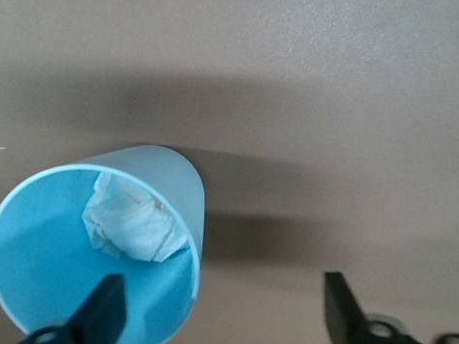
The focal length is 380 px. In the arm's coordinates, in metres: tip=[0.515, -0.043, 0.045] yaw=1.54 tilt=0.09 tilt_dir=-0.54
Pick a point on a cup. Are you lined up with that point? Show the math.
Cup: at (44, 264)
Going straight down, the gripper lands at: (234, 232)
Gap right in the picture ≈ -0.081 m
Gap up in the picture ≈ 0.007 m (as if seen from straight overhead; perspective puts the point's pixel below the landing spot)
Picture right, in the arm's axes = (cos(yaw), sin(yaw)) = (cos(1.54), sin(1.54)) = (0.031, 1.000)
Picture up, in the arm's axes = (-sin(yaw), cos(yaw)) = (-1.000, 0.031)
Move = gap right * picture right + gap up * picture up = -0.081 * (0.031, 1.000) + 0.007 * (-1.000, 0.031) = (-0.010, -0.081) m
Goal = tip + move = (0.515, -0.043) + (-0.010, -0.081) = (0.505, -0.124) m
Distance to move = sqrt((-0.010)^2 + (-0.081)^2) = 0.082 m
Lined up (within 0.02 m)? 0.082 >= 0.02, so no
